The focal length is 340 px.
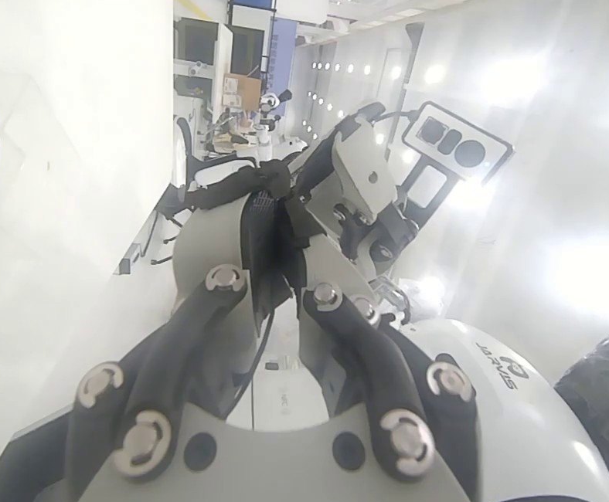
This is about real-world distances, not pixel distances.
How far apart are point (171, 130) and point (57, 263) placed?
1.673ft

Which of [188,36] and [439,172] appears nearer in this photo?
[439,172]

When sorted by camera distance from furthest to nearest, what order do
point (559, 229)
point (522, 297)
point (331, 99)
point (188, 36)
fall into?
point (331, 99)
point (522, 297)
point (559, 229)
point (188, 36)

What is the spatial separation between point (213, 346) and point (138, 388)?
2.0 centimetres

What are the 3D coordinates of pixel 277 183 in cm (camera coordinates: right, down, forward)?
(-1.1, -2.8, 13.4)

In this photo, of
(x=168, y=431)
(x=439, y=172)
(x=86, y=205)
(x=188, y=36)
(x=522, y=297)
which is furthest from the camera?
(x=522, y=297)

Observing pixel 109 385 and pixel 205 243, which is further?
pixel 205 243

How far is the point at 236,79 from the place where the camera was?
2210mm

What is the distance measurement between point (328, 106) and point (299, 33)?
143.3 cm

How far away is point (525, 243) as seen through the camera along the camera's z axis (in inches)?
172.03

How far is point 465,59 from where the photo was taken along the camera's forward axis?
16.168 ft

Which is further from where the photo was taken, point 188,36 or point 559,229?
point 559,229

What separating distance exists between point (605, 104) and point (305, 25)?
4671 millimetres

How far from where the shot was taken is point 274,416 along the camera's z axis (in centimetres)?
45.3

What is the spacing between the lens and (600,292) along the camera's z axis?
3705 millimetres

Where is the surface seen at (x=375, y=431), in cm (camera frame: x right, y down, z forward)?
(1.3, 3.2, 6.8)

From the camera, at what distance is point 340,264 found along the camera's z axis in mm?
111

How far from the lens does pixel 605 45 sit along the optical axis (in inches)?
134.67

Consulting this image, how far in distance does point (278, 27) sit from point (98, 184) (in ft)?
21.33

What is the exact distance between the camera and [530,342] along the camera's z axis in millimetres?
4424

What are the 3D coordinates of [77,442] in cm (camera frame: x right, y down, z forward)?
(-4.3, 3.6, 6.8)

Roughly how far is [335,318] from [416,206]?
0.20 m

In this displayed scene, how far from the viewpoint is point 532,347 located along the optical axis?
4.41 m
